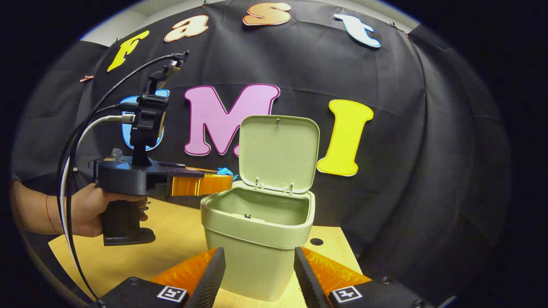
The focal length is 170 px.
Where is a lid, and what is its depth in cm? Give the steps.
Location: (278, 152)
Opposite edges: (239, 151), (317, 156)
Size in pixels = sqrt((317 - 239)^2 + (156 - 151)^2) = 78 px
Real size ≈ 19.4 cm
Distance from the camera = focal length * real size / size in pixels = 170 * 19.4 / 78 = 42.3 cm
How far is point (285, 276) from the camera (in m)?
0.281
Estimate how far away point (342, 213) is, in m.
0.651
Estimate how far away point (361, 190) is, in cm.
58.7
